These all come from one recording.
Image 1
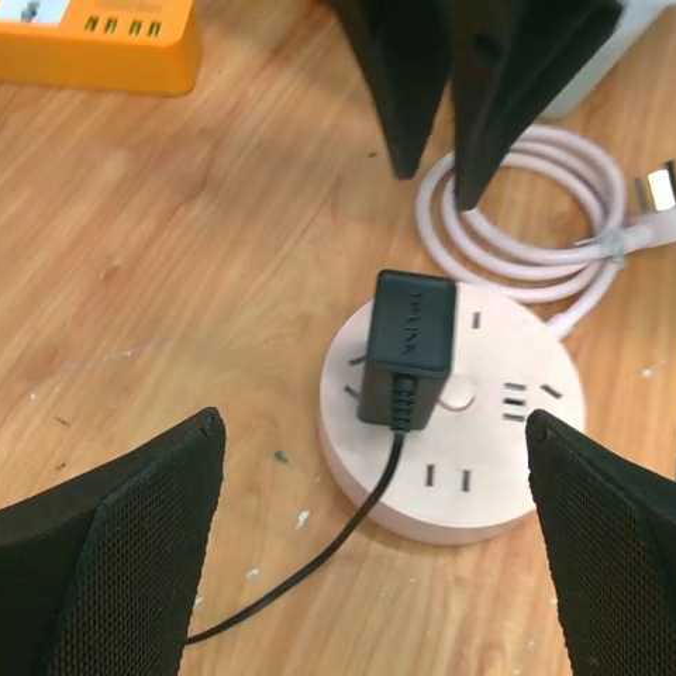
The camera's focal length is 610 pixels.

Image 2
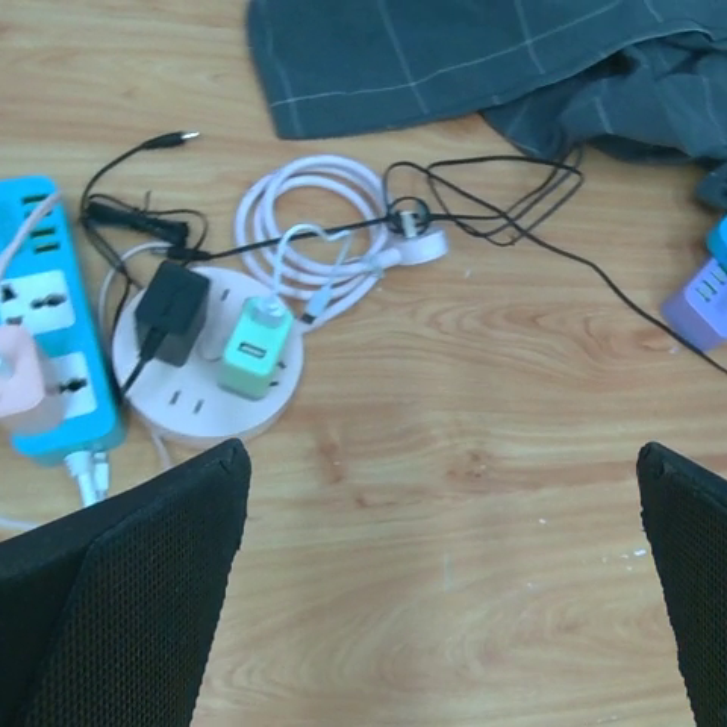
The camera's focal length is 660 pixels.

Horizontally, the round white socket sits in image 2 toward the left.
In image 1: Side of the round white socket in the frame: right.
